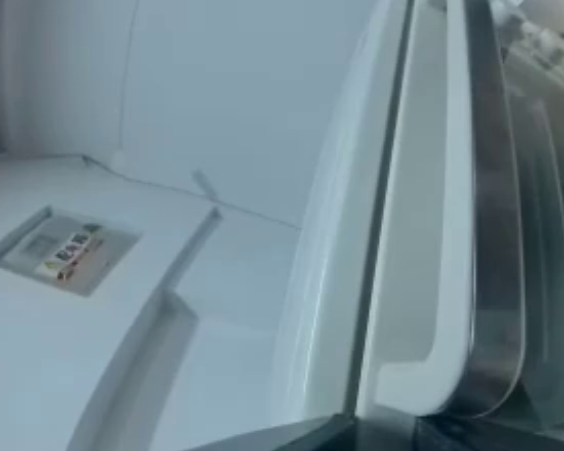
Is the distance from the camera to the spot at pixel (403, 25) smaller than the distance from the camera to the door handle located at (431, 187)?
No.
